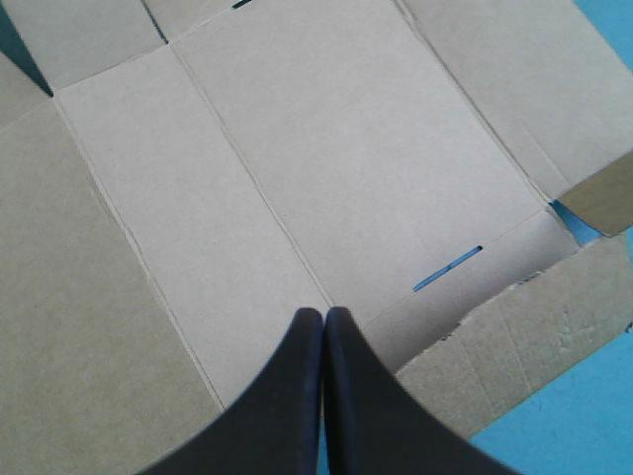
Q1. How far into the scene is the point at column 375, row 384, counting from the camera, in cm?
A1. 8.4 cm

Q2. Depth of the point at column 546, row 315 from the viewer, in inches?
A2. 12.1 in

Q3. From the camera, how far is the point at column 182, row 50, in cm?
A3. 41.0 cm

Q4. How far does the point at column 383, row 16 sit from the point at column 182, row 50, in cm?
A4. 17.0 cm

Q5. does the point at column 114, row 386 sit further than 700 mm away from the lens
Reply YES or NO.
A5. NO

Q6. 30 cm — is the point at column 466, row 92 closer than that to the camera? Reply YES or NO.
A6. NO

